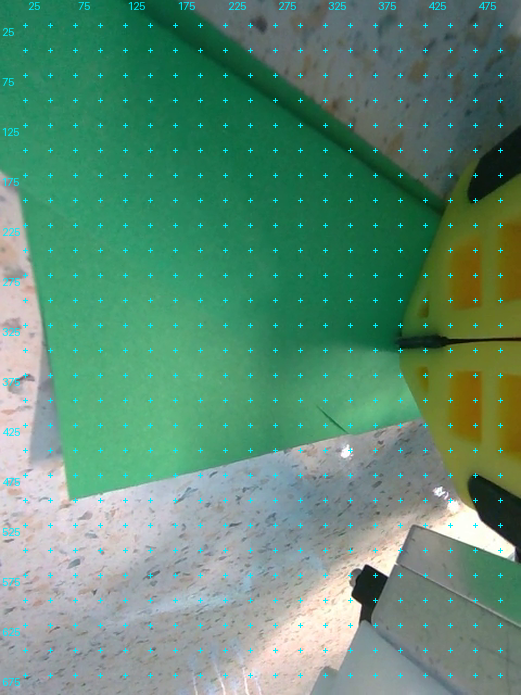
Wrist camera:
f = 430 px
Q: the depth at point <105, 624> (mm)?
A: 137
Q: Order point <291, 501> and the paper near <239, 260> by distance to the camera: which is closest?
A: paper near <239, 260>
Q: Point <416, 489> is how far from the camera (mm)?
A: 152
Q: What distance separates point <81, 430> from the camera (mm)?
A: 76
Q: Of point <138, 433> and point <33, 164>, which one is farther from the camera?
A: point <138, 433>
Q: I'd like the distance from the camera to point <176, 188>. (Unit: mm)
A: 56
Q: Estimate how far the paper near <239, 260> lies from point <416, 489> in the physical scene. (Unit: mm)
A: 123
